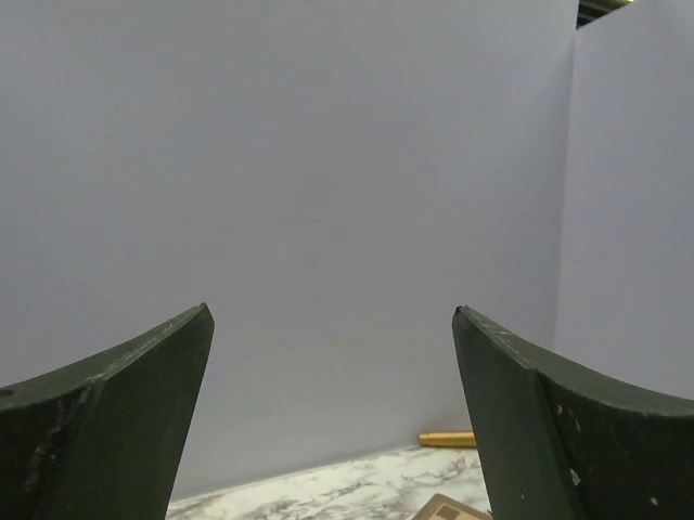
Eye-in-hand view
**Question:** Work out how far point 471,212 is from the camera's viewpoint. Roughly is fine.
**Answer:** about 93 centimetres

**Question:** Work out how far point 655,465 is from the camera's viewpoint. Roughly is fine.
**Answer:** about 5 centimetres

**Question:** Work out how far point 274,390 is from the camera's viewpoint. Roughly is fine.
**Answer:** about 80 centimetres

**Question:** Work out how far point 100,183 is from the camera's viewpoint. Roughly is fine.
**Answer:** about 65 centimetres

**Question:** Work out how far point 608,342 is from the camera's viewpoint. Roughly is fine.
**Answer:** about 95 centimetres

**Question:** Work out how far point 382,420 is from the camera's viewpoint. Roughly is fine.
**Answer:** about 90 centimetres

